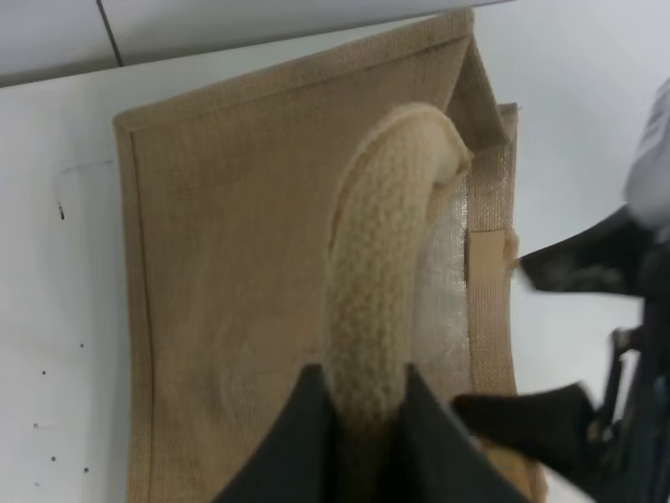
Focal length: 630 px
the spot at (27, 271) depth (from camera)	0.400 m
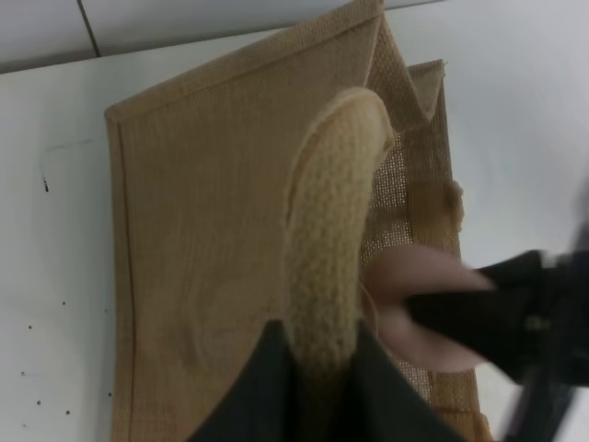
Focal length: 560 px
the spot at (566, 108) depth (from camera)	0.431 m
